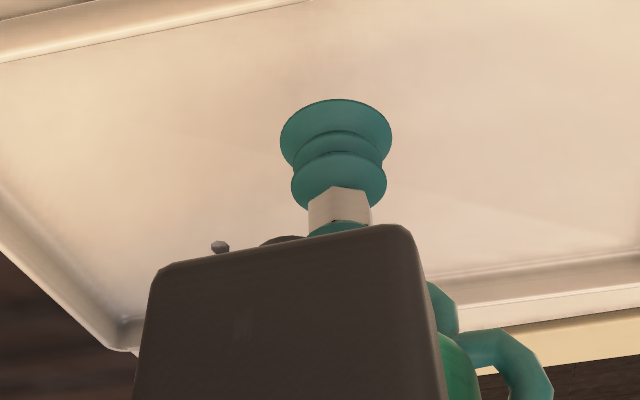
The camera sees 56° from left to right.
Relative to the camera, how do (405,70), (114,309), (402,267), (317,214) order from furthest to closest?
1. (114,309)
2. (405,70)
3. (317,214)
4. (402,267)

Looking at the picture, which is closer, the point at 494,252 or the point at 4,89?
the point at 4,89

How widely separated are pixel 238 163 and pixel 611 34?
0.118 m

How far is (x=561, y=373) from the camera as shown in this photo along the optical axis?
2266mm

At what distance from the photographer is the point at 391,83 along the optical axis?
178 mm

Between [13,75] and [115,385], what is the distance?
22.7cm

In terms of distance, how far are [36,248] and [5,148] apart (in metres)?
0.048

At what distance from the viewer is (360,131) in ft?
0.417

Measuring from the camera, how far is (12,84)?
0.174 meters

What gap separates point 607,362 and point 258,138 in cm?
235.2

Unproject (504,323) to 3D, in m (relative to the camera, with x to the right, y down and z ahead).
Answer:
(0.091, 0.061, 0.300)

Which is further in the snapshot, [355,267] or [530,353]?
[530,353]

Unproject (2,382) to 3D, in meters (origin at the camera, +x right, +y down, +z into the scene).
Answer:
(-0.177, 0.102, 0.339)

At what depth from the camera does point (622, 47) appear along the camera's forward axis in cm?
17.0

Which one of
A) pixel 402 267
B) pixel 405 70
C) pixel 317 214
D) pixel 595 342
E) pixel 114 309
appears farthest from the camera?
pixel 595 342

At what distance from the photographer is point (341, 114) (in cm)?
12.5

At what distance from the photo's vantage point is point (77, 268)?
9.72 inches

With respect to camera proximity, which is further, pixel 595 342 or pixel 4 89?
pixel 595 342

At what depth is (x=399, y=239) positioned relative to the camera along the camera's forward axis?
0.065 meters

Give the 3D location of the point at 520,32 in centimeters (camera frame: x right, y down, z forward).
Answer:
(5.5, -4.6, 16.5)

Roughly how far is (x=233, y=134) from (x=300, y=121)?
0.069m

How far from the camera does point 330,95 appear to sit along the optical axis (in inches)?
7.11

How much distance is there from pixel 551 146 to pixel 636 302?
132mm
